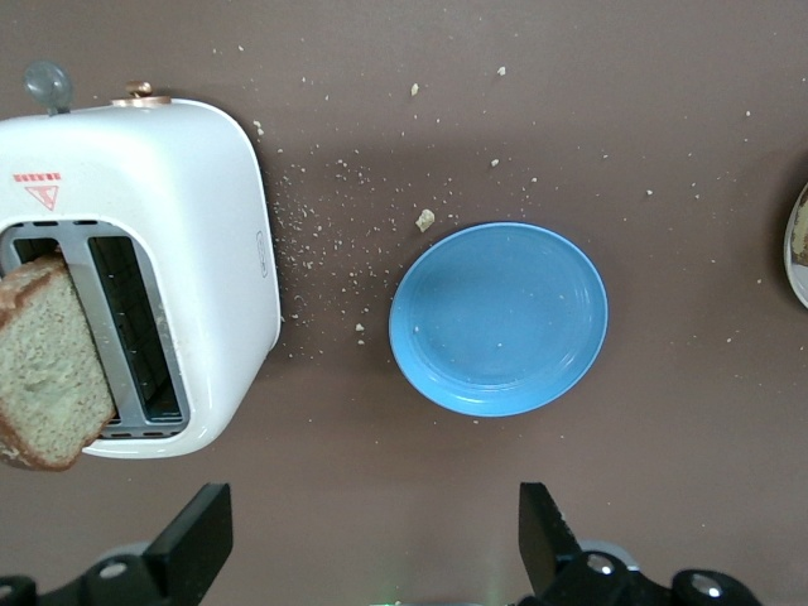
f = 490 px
- Distance from the end of the fingers to the toaster at (142, 186), please.
- 202 mm.
